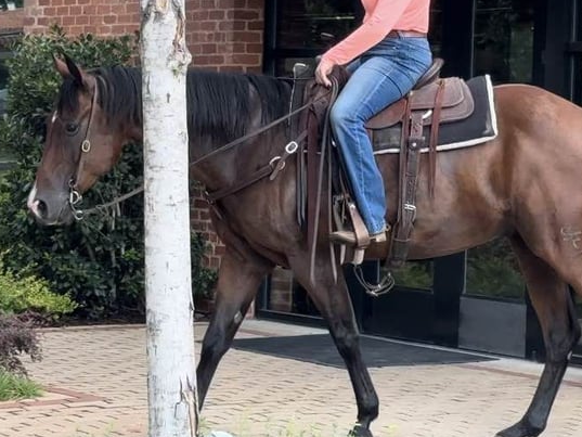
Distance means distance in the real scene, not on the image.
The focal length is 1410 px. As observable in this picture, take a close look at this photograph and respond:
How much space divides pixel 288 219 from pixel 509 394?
8.46 ft

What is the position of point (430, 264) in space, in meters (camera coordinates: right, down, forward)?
(1.08, 0.35, 10.88)

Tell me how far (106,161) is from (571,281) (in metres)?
2.37

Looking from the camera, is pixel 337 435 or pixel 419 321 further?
pixel 419 321

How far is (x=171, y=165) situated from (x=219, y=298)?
162cm

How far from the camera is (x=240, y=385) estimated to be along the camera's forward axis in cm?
907

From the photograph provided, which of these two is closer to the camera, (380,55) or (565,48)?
(380,55)

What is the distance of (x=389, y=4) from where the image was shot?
6.75 m

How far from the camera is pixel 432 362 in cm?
1009

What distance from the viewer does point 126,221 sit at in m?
12.0

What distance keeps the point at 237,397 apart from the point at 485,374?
1.92 metres

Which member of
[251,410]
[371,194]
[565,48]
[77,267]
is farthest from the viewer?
[77,267]

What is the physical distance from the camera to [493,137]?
714cm

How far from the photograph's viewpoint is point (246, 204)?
7113 millimetres

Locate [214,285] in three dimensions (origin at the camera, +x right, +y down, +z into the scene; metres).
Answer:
(-0.67, 0.58, 12.24)

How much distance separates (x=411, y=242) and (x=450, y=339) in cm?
362

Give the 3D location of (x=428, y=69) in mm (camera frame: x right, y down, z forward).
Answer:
(702, -757, 7175)

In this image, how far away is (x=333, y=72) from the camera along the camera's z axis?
7.08 m

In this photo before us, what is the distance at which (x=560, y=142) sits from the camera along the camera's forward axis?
7074mm

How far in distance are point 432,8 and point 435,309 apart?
7.61ft

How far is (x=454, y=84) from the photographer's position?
7.23m

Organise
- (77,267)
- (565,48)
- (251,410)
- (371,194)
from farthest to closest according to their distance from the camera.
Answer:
(77,267)
(565,48)
(251,410)
(371,194)
